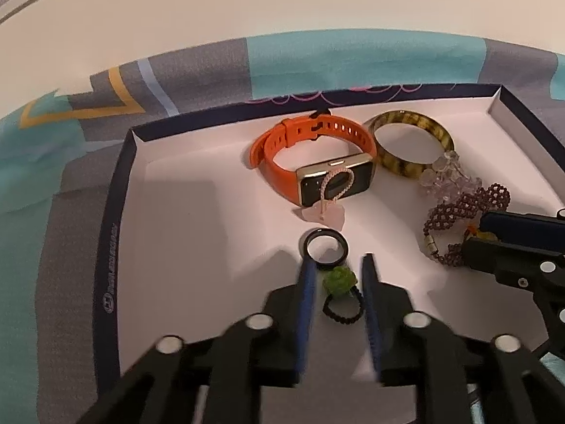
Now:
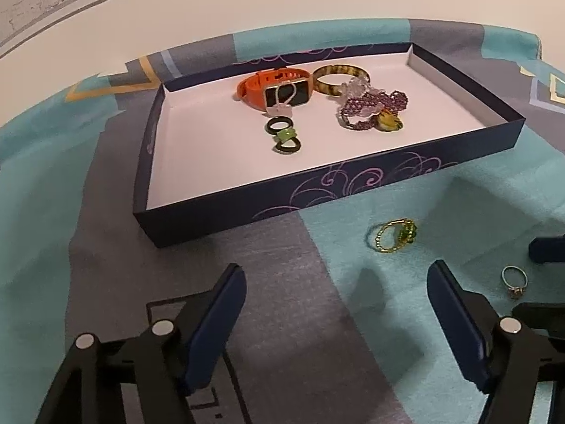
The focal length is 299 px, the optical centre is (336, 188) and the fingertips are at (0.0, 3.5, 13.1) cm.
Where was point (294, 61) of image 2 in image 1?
[342, 101]
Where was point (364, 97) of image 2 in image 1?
[459, 203]
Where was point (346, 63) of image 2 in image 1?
[417, 110]
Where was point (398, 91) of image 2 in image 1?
[497, 184]
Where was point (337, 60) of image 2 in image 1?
[404, 104]
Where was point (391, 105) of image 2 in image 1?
[491, 210]
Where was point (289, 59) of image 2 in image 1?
[335, 99]
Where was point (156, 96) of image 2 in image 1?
[122, 150]
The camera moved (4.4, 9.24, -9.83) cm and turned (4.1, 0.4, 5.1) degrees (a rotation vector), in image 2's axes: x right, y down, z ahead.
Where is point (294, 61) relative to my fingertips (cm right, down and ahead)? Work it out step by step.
In image 1: (342, 101)
Lens distortion: too large to triangulate
Estimated depth ≈ 30.1 cm
Right of the camera ≈ -4.5 cm
Down from the camera ≈ -13.8 cm
From the fingertips = (right, down, depth) - fingertips = (-4.5, -13.8, 30.1) - (0.0, 3.5, 13.1) = (-4.5, -17.3, 17.0) cm
Would closing now pinch that exact spot? no
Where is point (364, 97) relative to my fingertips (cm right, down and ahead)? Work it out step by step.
In image 1: (459, 203)
Lens distortion: small
With the camera's turn undone = (459, 203) rotated by (-4.1, -0.4, -5.1) degrees = (459, 214)
Shift in y = 214 - 97 = 117 px
Pixels from centre = 214 - 188 = 26 px
Depth = (focal length · move down - pixels from centre · move ahead) / shift = (299 · 9.24 - 26 · (-9.83)) / 117 = (2762.76 - (-255.58)) / 117 = 3018.34 / 117 = 25.8 cm
Right of the camera ≈ 2.5 cm
Down from the camera ≈ -8.1 cm
From the fingertips = (right, down, depth) - fingertips = (2.5, -8.1, 25.8) - (0.0, 3.5, 13.1) = (2.5, -11.6, 12.7) cm
Would closing now pinch that exact spot? no
